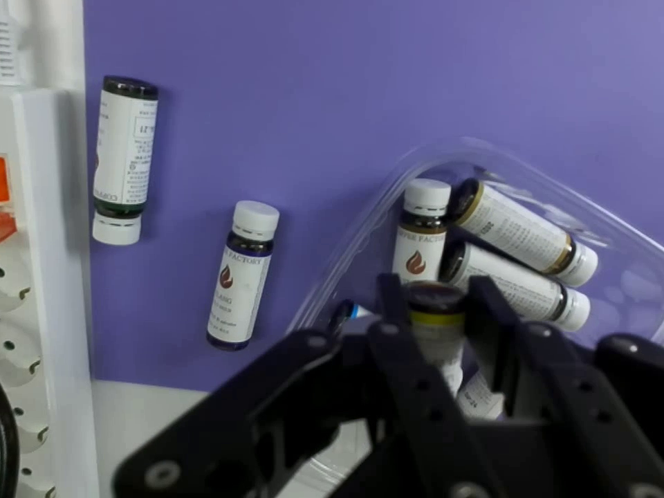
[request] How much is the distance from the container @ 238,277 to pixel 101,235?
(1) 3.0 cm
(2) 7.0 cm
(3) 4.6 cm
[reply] (2)
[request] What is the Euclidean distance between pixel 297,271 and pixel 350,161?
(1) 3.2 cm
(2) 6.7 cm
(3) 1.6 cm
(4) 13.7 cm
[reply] (2)
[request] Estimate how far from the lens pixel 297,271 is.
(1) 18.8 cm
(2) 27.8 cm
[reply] (2)
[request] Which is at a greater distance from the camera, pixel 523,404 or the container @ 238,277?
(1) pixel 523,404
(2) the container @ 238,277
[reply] (2)
